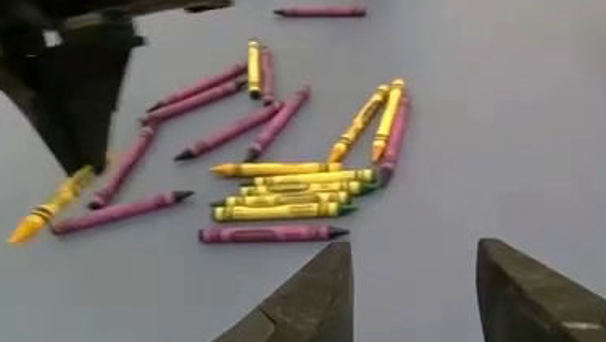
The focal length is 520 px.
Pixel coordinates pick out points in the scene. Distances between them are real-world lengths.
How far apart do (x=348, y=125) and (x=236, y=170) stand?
0.090m

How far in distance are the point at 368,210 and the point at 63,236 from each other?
0.196 meters

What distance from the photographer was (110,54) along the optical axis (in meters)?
0.269

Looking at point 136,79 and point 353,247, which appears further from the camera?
point 136,79

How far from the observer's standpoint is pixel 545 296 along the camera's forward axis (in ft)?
0.241

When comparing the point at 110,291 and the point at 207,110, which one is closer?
the point at 110,291

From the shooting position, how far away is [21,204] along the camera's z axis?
384 millimetres

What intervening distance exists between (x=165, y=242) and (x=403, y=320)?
0.155 meters

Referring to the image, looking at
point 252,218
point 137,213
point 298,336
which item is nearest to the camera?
point 298,336

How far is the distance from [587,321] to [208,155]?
0.342 m

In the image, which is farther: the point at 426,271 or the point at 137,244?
the point at 137,244

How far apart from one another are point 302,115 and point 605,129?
219 millimetres

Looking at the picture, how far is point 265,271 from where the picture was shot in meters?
0.306

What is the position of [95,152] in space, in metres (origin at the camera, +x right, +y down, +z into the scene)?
(-0.107, -0.009, 0.287)

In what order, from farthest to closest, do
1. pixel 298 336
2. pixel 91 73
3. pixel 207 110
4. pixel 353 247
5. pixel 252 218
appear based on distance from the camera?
pixel 207 110, pixel 252 218, pixel 353 247, pixel 91 73, pixel 298 336

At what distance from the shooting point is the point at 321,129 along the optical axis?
390mm

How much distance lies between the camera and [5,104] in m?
0.485

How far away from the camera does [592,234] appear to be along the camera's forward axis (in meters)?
0.284

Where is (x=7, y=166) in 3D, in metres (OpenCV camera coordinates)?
(-0.220, -0.003, 0.418)

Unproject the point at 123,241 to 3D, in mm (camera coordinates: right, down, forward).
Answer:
(-111, 44, 341)

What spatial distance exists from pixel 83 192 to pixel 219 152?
0.097 m

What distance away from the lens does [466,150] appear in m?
0.350

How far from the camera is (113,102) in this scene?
28.8cm
